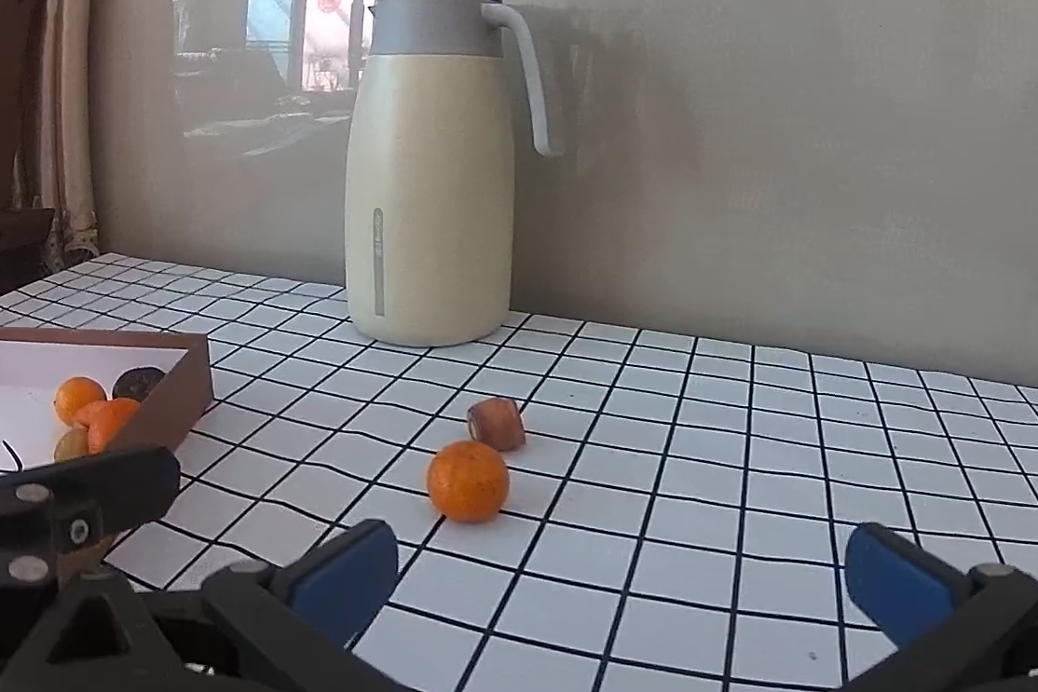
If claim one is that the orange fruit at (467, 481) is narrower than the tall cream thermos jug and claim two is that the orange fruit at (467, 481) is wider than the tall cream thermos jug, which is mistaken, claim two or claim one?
claim two
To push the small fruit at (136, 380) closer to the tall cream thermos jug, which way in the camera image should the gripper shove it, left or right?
right
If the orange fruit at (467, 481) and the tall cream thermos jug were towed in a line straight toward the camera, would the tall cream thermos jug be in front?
no
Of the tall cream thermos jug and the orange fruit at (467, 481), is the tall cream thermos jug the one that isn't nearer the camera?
yes
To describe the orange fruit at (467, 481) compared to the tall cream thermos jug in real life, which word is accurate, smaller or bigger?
smaller
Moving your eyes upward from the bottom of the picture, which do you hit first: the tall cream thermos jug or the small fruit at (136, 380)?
the small fruit
